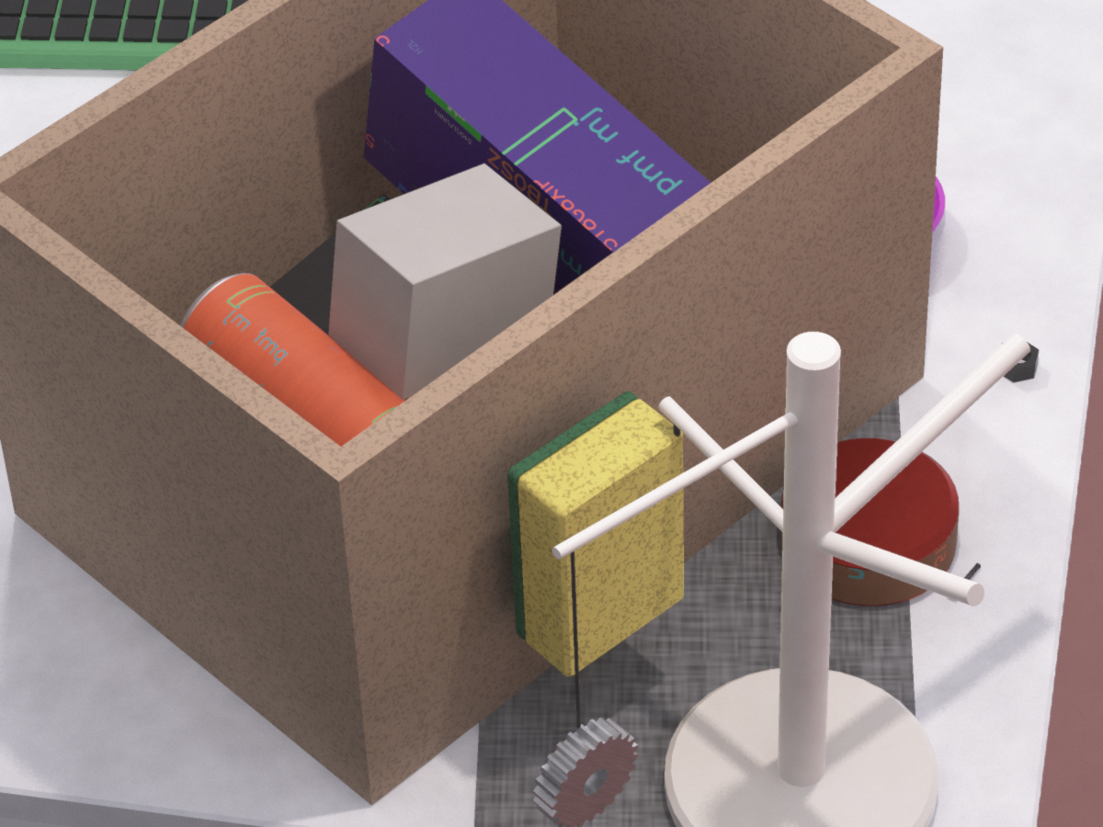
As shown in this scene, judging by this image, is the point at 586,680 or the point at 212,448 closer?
the point at 212,448

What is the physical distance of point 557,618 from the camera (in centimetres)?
170.4

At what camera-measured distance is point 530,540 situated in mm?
1684

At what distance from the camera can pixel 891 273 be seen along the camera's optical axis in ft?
6.08

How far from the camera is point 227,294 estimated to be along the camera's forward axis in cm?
175.3

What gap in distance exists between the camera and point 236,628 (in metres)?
1.76

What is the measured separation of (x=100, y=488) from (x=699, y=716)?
29.9cm

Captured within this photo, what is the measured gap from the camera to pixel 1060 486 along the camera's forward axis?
1.88 metres

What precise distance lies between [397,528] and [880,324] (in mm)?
331

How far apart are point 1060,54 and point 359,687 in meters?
0.63

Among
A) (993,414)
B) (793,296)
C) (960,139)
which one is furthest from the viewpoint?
(960,139)

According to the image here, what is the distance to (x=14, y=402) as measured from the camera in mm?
1812

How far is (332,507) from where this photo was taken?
1.62 meters

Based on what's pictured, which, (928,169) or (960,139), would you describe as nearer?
(928,169)

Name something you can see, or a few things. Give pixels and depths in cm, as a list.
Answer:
- block (438,275): 169.3 cm

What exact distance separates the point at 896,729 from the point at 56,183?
0.46 metres

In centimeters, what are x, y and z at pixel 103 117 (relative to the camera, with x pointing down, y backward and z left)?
(-13.6, -176.0, 20.6)

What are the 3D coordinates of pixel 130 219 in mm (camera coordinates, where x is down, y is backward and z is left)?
(-92, -1813, 199)
